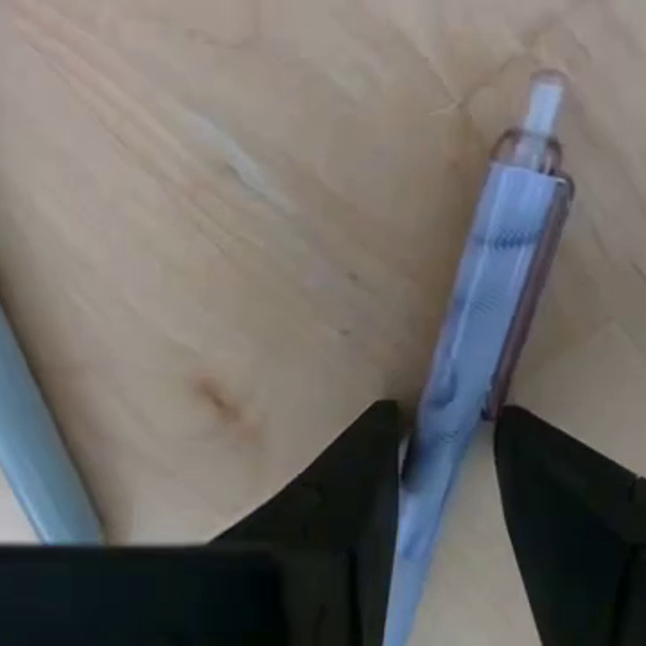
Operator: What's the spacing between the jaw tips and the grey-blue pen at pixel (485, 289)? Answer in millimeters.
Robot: 34 mm.
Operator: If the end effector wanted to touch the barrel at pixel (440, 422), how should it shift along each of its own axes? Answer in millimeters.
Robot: 2 mm left, 9 mm up, 15 mm back.
